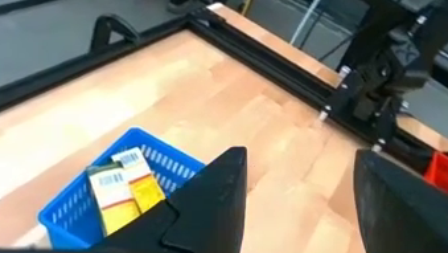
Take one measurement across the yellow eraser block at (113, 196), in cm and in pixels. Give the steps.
True span ≈ 3.1 cm
Endpoints: (96, 202), (129, 192)
Span in the image = √((129 - 96)² + (202 - 192)²) = 34 px
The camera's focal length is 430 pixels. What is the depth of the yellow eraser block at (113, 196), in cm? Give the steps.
Distance = focal length · true span / span in the image = 430 · 3.1 / 34 = 39.2 cm
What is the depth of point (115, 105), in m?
0.588
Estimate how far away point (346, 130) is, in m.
0.755
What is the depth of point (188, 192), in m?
0.078
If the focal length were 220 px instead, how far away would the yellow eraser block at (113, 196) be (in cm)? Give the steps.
Distance = focal length · true span / span in the image = 220 · 3.1 / 34 = 20.1 cm
